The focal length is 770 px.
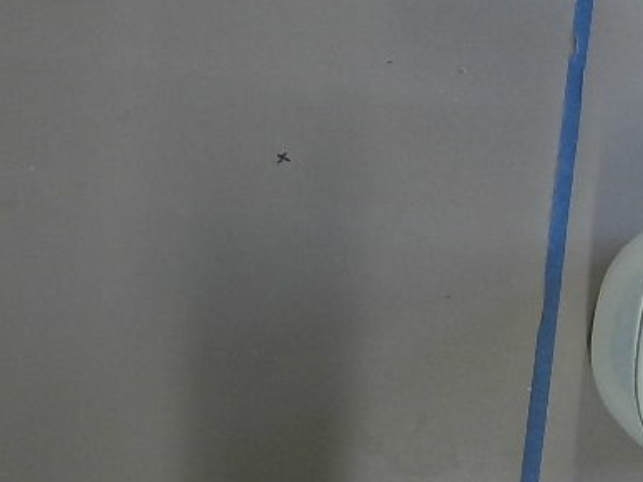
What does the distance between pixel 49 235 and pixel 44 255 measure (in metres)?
0.01

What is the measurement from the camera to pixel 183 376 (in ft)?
1.52

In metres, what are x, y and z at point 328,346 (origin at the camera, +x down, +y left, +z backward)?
(0.062, -0.004, -0.454)

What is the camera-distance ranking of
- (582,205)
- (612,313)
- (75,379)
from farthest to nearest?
(75,379) > (582,205) > (612,313)

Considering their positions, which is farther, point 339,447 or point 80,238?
point 80,238

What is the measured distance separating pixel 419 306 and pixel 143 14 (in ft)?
0.81

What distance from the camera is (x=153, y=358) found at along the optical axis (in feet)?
1.54

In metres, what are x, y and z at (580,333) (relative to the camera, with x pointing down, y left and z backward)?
(0.053, -0.150, -0.435)

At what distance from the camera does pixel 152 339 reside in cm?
46.9

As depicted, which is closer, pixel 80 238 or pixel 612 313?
pixel 612 313

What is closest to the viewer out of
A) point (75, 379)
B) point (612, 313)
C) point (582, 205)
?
point (612, 313)

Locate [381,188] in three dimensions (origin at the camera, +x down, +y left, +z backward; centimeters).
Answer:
(-3.1, -3.6, -45.5)

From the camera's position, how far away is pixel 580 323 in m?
0.43

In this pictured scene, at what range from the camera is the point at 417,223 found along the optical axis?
45.1 cm

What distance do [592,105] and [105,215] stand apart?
0.980 ft

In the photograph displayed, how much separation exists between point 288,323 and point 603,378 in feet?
0.59

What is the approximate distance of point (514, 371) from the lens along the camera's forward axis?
1.437 feet

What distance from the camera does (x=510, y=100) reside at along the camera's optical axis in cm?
44.8

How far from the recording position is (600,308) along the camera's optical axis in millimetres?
406

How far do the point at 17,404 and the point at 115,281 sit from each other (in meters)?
0.10

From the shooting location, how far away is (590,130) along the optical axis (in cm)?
44.0

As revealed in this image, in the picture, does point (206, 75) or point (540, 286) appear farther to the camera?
point (206, 75)

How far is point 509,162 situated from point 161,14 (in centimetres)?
23.0
